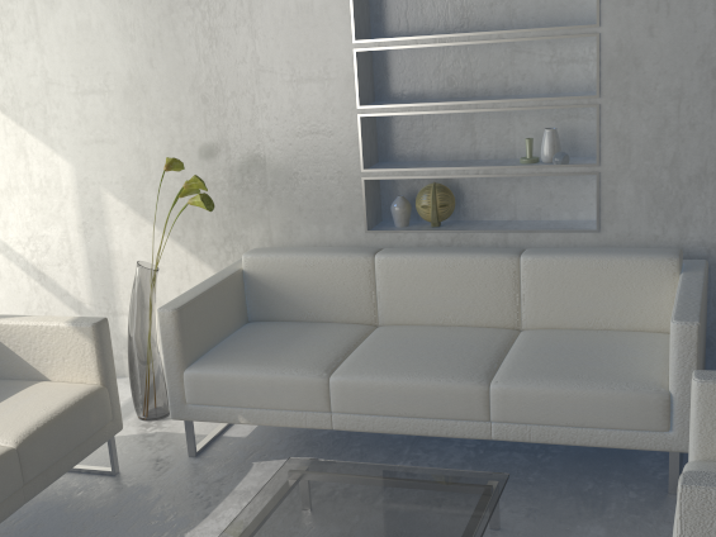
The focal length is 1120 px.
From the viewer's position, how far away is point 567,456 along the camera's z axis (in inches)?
158

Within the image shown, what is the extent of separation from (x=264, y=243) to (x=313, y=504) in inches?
67.3

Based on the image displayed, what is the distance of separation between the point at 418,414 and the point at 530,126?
136cm

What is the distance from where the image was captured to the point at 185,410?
163 inches

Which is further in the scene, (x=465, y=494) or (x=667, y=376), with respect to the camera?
(x=667, y=376)

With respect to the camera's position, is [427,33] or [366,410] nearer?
[366,410]

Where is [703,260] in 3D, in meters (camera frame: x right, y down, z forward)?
(1.27, -0.03, 4.22)

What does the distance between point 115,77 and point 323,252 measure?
1214 millimetres

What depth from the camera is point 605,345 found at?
13.1 feet

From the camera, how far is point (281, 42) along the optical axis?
4554 mm

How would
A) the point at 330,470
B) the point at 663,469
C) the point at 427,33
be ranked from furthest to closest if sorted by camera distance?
1. the point at 427,33
2. the point at 663,469
3. the point at 330,470

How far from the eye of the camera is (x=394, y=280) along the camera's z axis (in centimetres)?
440

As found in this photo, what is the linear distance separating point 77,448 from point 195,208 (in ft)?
4.57

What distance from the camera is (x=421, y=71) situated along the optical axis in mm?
4633

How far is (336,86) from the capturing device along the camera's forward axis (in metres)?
4.53

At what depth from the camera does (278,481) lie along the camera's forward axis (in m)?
3.50

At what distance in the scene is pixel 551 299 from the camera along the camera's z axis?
4231mm

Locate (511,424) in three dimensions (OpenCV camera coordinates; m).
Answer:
(0.51, 0.53, 3.77)

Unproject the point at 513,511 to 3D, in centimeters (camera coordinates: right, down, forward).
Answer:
(50, 79, 362)

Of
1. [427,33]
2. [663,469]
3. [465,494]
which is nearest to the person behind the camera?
[465,494]

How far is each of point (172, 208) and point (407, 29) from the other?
1.25m

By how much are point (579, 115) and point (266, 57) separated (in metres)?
1.26

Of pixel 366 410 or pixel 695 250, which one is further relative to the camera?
pixel 695 250
